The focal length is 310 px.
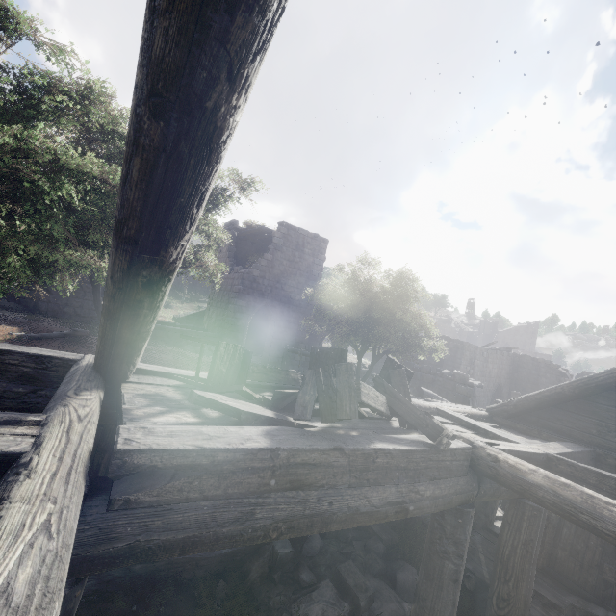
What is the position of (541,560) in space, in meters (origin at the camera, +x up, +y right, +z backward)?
(-5.77, 5.33, -7.03)

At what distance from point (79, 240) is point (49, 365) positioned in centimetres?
278

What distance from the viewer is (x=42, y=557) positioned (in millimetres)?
1181

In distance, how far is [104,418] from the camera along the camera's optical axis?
408 cm

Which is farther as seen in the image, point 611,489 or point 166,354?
point 166,354

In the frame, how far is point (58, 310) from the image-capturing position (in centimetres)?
1447

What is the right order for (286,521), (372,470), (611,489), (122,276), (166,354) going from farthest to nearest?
(166,354), (611,489), (372,470), (286,521), (122,276)

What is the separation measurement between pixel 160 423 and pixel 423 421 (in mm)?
3120

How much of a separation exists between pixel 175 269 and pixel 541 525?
6.87 metres

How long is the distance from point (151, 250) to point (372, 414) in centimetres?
444

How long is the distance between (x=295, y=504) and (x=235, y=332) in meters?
17.3

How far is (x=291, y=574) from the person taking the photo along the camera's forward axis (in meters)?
5.37

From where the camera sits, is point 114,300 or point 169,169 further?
point 114,300

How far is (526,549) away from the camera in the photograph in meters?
5.13

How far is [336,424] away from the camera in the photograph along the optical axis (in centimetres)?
416

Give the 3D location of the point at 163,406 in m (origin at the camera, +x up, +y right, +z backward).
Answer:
(-1.06, -1.56, -3.32)

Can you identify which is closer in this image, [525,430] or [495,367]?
[525,430]

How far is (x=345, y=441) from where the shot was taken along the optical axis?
10.4 feet

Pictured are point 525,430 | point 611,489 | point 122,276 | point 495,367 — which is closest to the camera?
point 122,276

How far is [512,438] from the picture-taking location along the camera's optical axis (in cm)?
589

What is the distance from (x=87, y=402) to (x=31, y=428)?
58cm

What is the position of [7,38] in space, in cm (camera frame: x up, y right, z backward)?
(411, -457, -468)

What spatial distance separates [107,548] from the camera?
1.97 m
